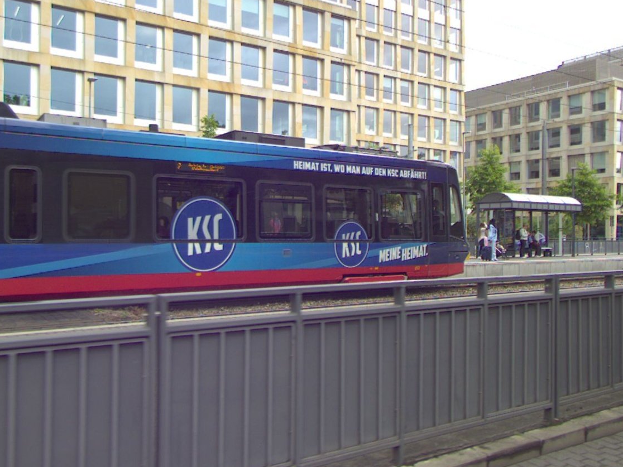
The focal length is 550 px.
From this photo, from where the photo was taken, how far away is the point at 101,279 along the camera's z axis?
31.7 ft

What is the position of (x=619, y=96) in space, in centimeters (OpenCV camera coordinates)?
(3746, -1621, 7276)

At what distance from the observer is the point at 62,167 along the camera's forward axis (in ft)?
30.3

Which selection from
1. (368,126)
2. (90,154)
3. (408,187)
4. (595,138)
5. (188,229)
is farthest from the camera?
(595,138)

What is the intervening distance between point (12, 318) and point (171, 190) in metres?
4.80

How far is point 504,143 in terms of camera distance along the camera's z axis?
82.1 m

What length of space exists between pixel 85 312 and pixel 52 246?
49.0 inches

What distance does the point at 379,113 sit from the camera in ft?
208

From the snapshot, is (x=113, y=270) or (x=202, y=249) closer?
(x=113, y=270)

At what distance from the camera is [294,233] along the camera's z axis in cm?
1432

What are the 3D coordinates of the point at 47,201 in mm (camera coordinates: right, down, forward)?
(-5581, -642, 11007)

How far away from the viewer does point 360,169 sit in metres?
13.5

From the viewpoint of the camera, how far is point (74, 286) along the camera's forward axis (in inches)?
369

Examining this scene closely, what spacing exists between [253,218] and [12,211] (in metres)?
4.75

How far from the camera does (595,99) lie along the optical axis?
3084 inches

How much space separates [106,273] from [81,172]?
183cm

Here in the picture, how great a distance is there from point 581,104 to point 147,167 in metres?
74.4

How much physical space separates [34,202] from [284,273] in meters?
5.57

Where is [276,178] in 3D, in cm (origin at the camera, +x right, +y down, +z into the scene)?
(-78, -114, 1191)

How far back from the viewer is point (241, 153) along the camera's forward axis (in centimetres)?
1146

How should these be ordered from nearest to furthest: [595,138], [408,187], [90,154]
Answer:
[90,154] → [408,187] → [595,138]

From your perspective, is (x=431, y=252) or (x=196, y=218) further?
(x=431, y=252)
